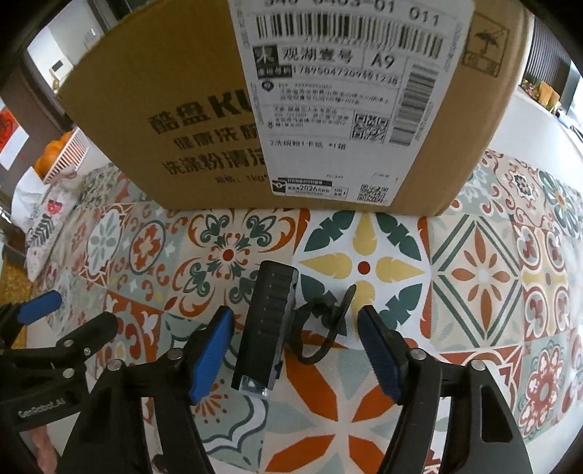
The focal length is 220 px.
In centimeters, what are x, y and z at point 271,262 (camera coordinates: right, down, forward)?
(-1.2, 0.6, 11.6)

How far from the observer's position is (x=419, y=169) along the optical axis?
0.096 meters

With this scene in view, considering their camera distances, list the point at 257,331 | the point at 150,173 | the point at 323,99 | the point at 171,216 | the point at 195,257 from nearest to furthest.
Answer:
the point at 323,99, the point at 257,331, the point at 150,173, the point at 195,257, the point at 171,216

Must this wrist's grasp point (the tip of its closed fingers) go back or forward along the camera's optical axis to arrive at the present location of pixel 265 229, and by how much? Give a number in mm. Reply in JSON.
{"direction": "forward", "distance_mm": 28}

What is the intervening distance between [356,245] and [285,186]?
5.8 centimetres

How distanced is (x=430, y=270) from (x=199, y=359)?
0.137 metres

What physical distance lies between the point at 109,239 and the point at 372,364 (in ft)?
0.906

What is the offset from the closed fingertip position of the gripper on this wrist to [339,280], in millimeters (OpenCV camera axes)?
(26, -18, 5)

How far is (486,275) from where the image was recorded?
115 millimetres

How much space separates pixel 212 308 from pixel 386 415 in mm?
131

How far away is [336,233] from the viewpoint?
0.147 meters

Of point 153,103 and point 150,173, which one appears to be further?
point 150,173

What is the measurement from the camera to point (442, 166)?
89 mm

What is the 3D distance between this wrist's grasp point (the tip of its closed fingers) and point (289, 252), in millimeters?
40

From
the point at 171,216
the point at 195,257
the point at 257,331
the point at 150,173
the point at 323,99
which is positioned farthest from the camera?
the point at 171,216

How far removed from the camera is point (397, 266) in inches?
5.15

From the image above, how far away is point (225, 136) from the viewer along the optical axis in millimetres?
95

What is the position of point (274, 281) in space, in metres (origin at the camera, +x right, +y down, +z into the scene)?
(-0.010, 0.015, 0.112)

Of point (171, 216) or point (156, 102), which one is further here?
point (171, 216)

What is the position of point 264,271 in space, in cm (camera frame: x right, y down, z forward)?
(-1.5, 1.1, 11.4)

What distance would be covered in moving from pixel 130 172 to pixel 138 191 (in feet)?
0.343

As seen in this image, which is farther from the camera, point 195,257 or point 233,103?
point 195,257

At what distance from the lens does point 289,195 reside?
14.0 centimetres

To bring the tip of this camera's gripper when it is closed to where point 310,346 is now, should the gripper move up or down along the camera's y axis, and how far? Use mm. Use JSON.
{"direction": "down", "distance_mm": 19}

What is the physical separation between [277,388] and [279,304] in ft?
0.183

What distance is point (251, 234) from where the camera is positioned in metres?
0.157

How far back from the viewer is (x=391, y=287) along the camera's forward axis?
0.127 metres
